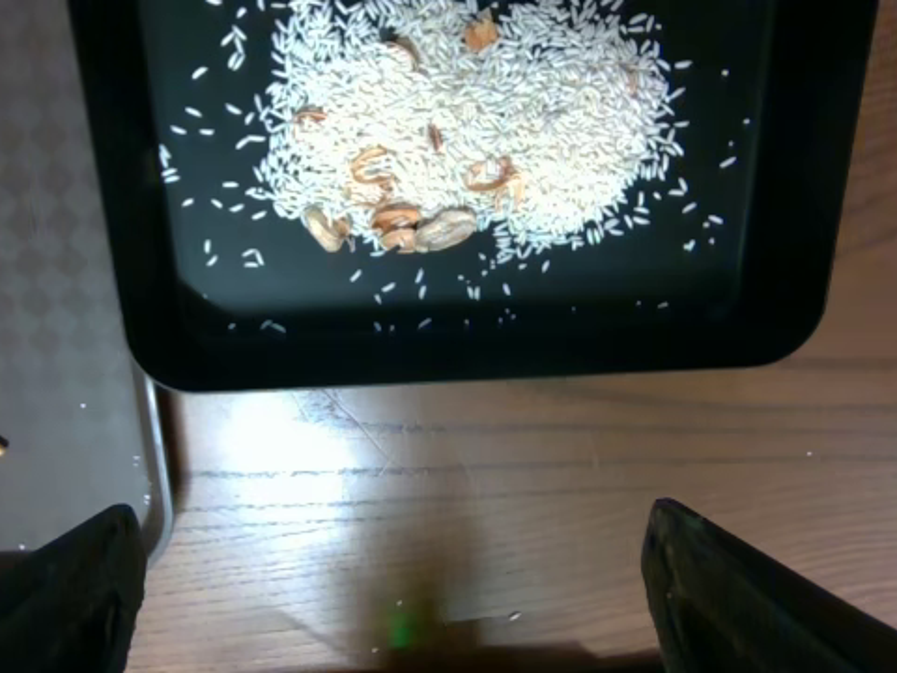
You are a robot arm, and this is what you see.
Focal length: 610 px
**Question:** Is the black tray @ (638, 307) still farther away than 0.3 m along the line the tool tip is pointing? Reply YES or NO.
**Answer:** NO.

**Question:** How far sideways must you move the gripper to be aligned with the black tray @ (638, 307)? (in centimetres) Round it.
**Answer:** Right by 11 cm.

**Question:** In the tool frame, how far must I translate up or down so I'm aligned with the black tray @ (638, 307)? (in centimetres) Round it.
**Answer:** Down by 3 cm.

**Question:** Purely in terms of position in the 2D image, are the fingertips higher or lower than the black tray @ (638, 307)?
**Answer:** Lower.

